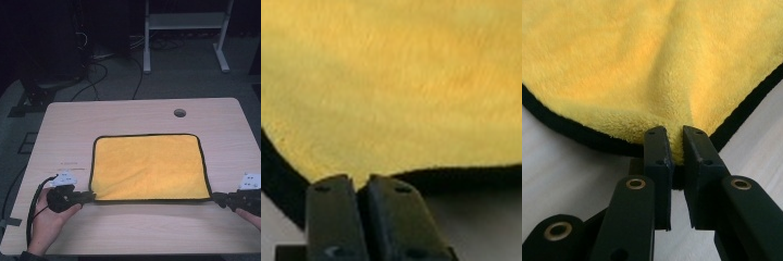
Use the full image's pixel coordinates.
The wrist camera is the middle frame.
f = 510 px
> As seen in the photo, which lies farther from the camera: the spot at (x=344, y=111) or the cloth at pixel (x=466, y=26)?
The cloth at pixel (x=466, y=26)
> Distance, the cloth at pixel (x=466, y=26) to the spot at (x=341, y=167)?
About 9.6cm
> Find the real distance, not the image one, between the spot at (x=480, y=154) and the spot at (x=476, y=111).
About 2.2cm
> Give the 3D distance separating the spot at (x=499, y=71) and the spot at (x=330, y=172).
About 8.8cm
> the camera and the spot at (x=341, y=167) less than 10cm apart?
No
> Work out how far the spot at (x=492, y=93) is from the camera's viewpoint.
About 21.9cm
> depth of the spot at (x=330, y=172)
About 18.4cm
> How far away from the viewer does the spot at (x=476, y=111) sit?
About 21.2cm
